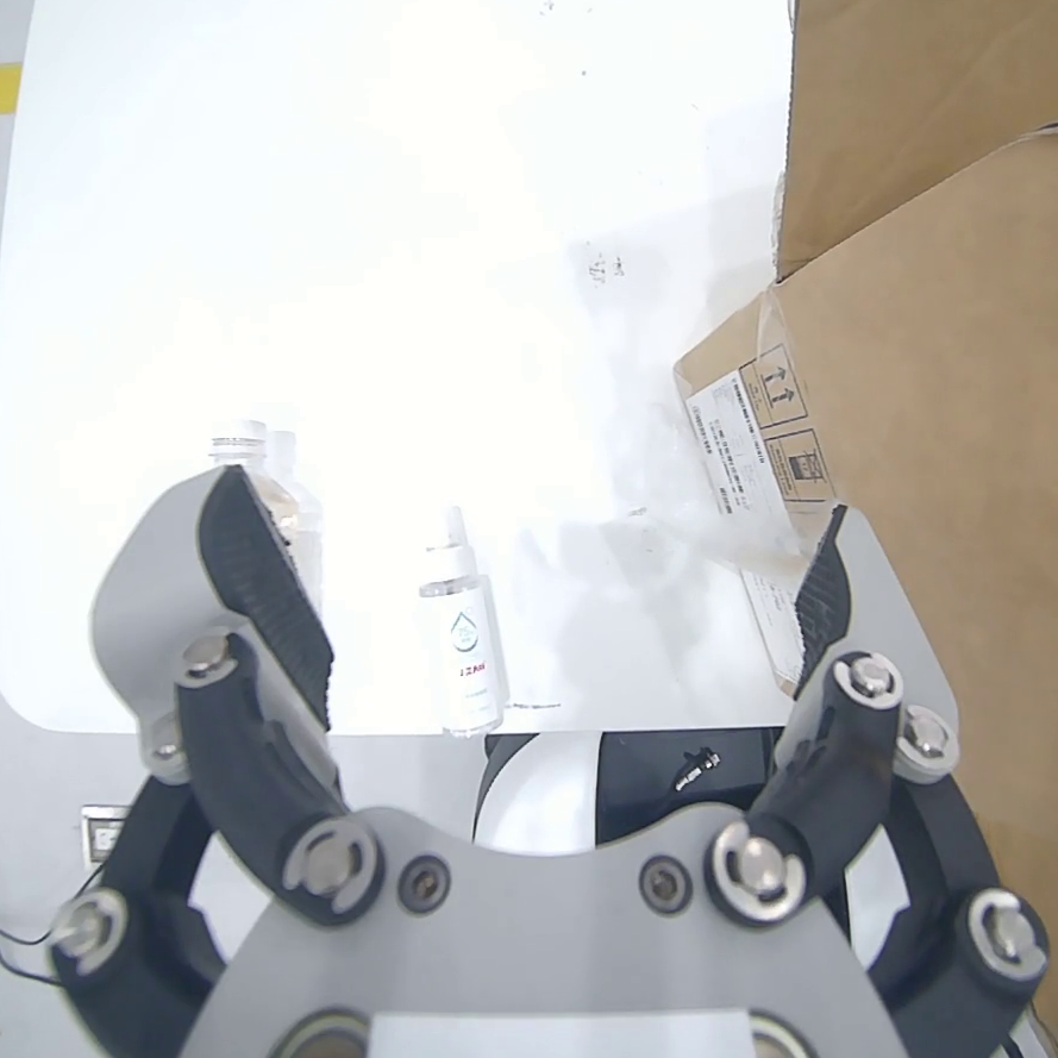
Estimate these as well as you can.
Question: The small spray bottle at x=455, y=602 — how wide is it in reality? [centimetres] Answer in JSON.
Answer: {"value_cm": 4.1}

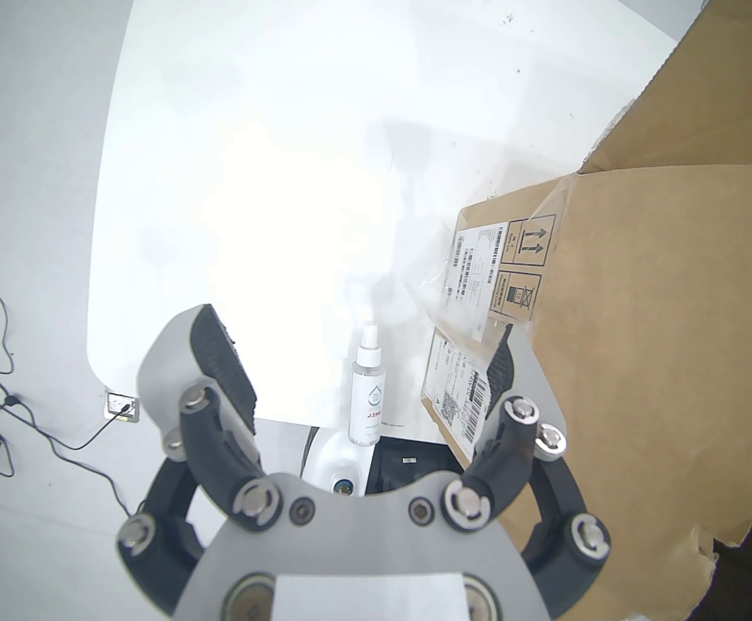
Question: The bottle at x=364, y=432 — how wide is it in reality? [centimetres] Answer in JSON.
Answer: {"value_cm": 3.5}

